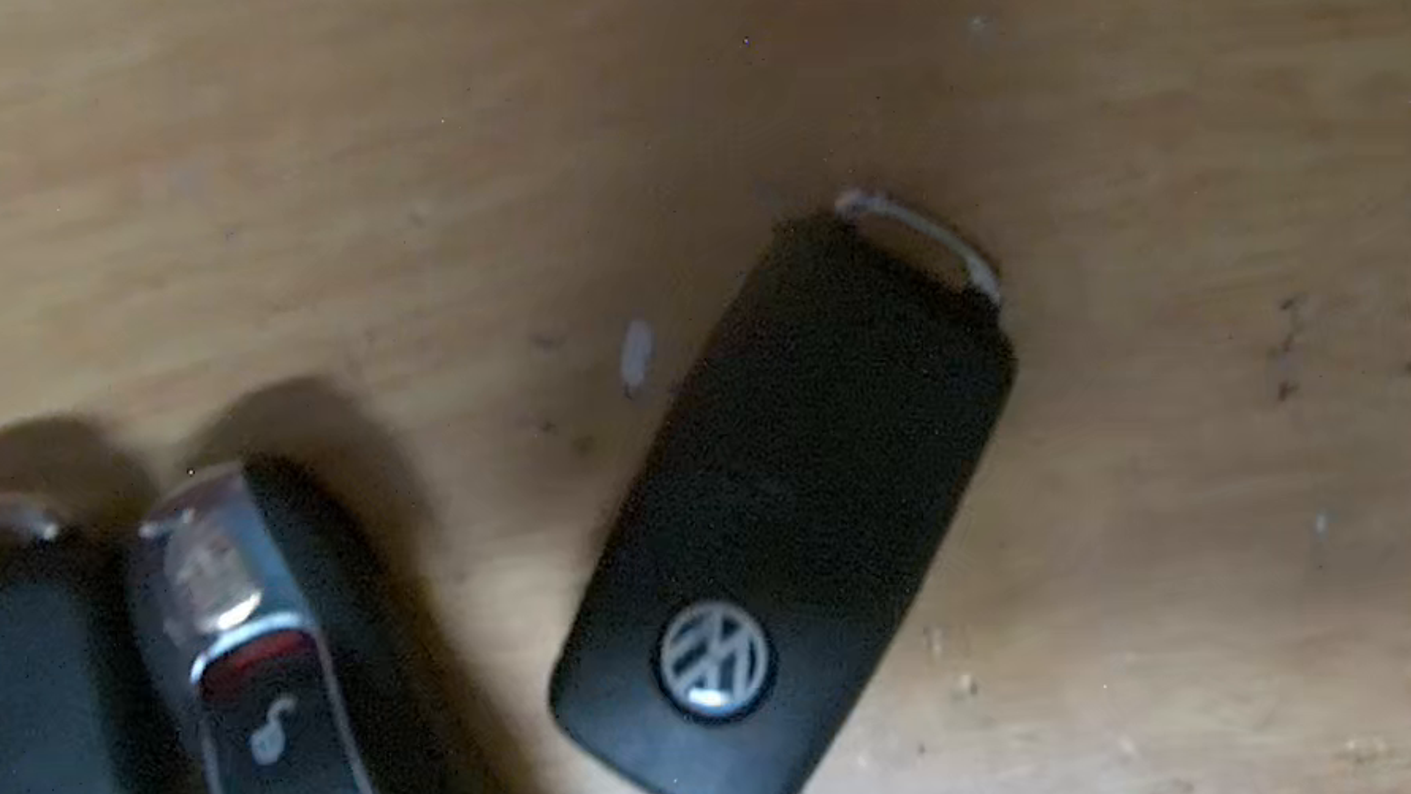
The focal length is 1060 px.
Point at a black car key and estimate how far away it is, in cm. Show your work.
Location: (827, 431)
Edge pixels: (657, 440), (926, 571)
Apparent size = √((926 − 657)² + (571 − 440)²) = 299 px
Physical size ≈ 3.2 cm
Distance from the camera = focal length × physical size / apparent size = 1060 × 3.2 / 299 = 11.3 cm
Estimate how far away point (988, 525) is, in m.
0.130
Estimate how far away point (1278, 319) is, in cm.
12.6
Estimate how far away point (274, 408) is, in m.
0.133
